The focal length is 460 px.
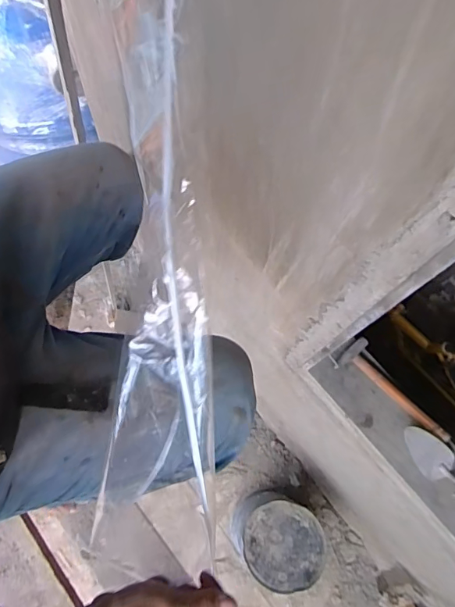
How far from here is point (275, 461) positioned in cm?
189.4

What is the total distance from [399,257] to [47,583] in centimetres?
68.2

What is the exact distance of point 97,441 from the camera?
44.0 centimetres

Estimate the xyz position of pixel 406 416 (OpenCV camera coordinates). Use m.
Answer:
(0.385, 0.251, 1.053)

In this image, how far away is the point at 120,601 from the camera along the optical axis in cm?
37.6

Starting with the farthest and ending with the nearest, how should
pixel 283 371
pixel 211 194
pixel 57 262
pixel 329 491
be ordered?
pixel 329 491 → pixel 283 371 → pixel 211 194 → pixel 57 262

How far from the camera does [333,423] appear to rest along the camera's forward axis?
119.7 centimetres

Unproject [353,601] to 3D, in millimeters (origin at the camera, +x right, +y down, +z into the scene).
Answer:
(458, 1116, 1762)

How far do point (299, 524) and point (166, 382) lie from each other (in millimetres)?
1325

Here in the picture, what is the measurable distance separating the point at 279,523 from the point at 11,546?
0.99 metres

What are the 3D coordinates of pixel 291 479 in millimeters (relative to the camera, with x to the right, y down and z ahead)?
(242, 697, 1842)

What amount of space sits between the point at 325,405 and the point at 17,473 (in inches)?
33.12

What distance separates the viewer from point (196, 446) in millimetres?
412

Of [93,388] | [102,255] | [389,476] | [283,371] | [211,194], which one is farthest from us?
[283,371]

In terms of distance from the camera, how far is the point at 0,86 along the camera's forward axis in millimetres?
1305

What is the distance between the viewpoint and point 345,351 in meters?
1.11

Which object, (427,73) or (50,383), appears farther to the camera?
(50,383)

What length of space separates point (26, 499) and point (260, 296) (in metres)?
0.68

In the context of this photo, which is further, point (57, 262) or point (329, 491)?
point (329, 491)

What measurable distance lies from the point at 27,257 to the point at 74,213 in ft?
0.33

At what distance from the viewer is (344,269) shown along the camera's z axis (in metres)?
0.67

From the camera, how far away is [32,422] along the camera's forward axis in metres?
0.44
